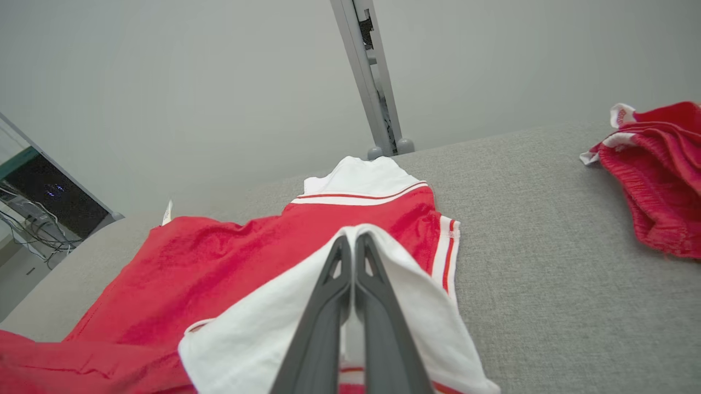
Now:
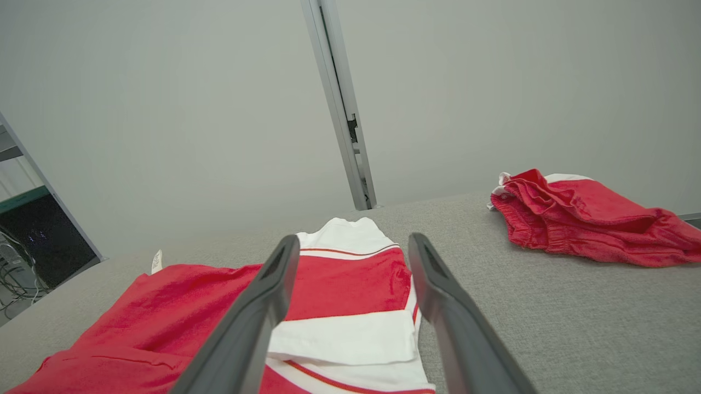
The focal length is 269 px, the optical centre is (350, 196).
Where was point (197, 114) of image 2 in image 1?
[160, 35]
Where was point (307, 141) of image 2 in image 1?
[306, 58]
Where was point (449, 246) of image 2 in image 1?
[526, 239]
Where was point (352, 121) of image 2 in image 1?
[366, 22]
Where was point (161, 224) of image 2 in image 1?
[161, 172]
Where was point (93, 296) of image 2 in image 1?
[88, 277]
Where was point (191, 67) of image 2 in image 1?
out of view
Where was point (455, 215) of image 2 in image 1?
[528, 174]
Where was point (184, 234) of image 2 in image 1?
[188, 181]
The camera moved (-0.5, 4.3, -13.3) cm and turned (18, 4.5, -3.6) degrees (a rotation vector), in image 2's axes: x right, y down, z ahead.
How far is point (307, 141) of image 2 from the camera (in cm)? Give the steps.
In image 1: (306, 58)
Lens distortion: small
With the camera's turn undone = (306, 58) rotated by (-18, -4.5, 3.6) degrees = (295, 149)
Shift in x = 295 − 307 = -12 px
Pixels from centre = 295 − 350 = -55 px
Depth = (focal length × move right − pixels from centre × move ahead) / shift = (269 × (-0.5) − (-55) × (-13.3)) / (-12) = (-134.5 − 731.5) / (-12) = -866 / (-12) = 72.2 cm
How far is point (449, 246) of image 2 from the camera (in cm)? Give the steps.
In image 1: (526, 239)
Lens distortion: small
With the camera's turn undone = (526, 239) rotated by (-18, -4.5, 3.6) degrees = (509, 340)
Shift in y = 340 − 246 = 94 px
Pixels from centre = 340 − 196 = 144 px
Depth = (focal length × move down − pixels from centre × move ahead) / shift = (269 × 4.3 − 144 × (-13.3)) / 94 = (1156.7 − (-1915.2)) / 94 = 3071.9 / 94 = 32.7 cm
